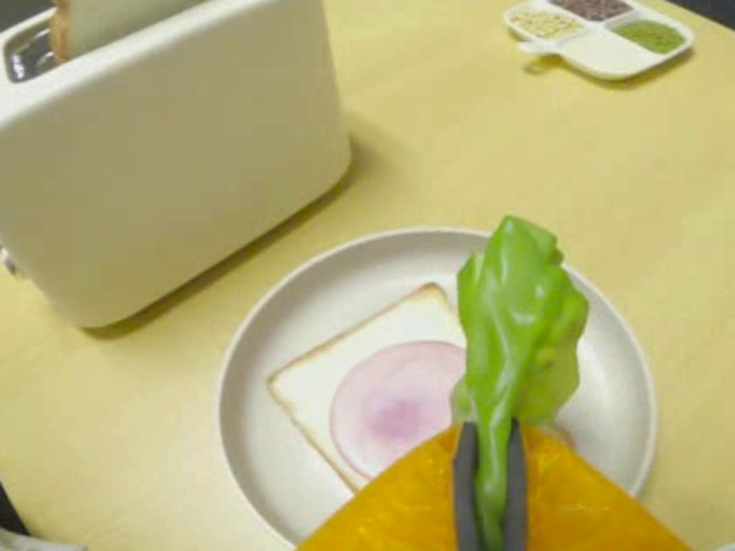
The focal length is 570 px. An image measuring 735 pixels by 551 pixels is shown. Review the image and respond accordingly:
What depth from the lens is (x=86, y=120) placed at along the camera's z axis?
0.733ft

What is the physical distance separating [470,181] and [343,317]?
0.144 m

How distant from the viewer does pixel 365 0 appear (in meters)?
0.559

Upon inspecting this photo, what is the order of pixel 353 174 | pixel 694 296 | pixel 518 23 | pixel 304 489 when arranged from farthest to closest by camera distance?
1. pixel 518 23
2. pixel 353 174
3. pixel 694 296
4. pixel 304 489

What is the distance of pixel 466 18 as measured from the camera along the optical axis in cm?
51.6

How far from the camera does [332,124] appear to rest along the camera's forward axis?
0.329m

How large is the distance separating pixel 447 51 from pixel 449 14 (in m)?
0.086

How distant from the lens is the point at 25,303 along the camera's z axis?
361 mm

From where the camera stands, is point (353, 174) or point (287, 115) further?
point (353, 174)

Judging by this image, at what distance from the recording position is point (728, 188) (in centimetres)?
34.1

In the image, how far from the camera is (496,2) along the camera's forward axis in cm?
53.7

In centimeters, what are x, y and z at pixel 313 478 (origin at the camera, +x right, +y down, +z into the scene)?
(-3.0, 11.0, 25.5)

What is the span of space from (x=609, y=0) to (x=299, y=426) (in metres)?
0.548

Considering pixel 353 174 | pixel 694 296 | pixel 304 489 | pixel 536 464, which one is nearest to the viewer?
pixel 536 464

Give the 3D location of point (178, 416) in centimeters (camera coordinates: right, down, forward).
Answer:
(-10.8, 9.0, 29.9)

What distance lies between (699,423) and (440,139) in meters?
0.281

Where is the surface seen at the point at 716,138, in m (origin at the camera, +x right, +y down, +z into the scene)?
(0.270, -0.121, 0.373)

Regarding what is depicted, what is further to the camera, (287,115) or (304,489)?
(287,115)

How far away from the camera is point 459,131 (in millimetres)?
406

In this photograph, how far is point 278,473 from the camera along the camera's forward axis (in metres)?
0.255

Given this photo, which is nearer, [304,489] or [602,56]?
[304,489]

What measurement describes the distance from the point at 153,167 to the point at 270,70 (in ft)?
0.263

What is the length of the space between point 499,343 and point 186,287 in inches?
9.92
